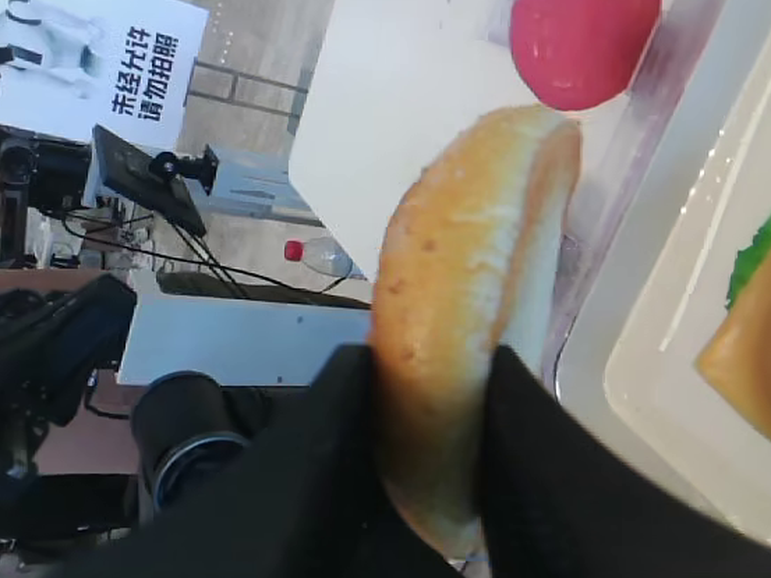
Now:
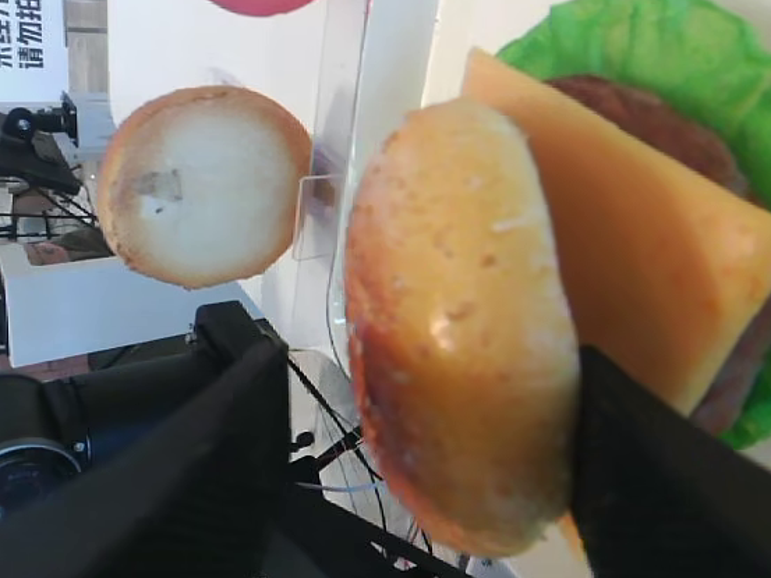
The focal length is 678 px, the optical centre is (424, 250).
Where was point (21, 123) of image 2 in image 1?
[167, 165]
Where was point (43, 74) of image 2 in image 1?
[158, 127]
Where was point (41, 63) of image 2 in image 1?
[158, 117]
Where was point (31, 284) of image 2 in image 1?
[161, 308]
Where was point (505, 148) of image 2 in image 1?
out of view
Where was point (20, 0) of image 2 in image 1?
[155, 60]
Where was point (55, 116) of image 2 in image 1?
[197, 164]
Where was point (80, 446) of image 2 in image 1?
hidden
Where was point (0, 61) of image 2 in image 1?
[123, 109]
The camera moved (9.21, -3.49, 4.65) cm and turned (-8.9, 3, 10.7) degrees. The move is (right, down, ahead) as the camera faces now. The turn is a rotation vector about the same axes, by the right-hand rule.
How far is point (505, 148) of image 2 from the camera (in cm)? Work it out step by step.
Match in image 1: out of view, so can't triangulate
Estimated depth ≈ 11.3 cm
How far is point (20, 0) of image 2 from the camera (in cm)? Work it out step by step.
Match in image 1: (155, 60)
Lens distortion: small
With the camera's turn undone = (155, 60) rotated by (8.9, -3, -10.7) degrees = (54, -3)
Shift in x = 54 − 20 = 34 px
Pixels from centre = 54 − 424 = -370 px
Depth = (focal length × move right − pixels from centre × move ahead) / shift = (678 × 9.21 − (-370) × 4.65) / 34 = (6244.38 − (-1720.5)) / 34 = 7964.88 / 34 = 234.3 cm
